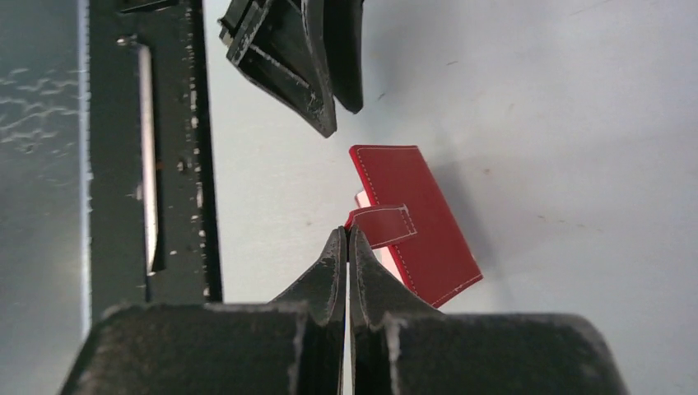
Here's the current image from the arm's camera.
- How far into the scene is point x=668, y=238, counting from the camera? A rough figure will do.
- About 28 cm
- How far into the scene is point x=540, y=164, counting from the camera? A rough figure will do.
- About 30 cm
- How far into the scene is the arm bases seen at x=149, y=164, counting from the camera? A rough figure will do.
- About 35 cm
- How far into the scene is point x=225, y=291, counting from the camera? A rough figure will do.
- About 32 cm
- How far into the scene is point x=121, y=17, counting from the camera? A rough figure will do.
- About 38 cm
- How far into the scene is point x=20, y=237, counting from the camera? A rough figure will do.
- About 36 cm
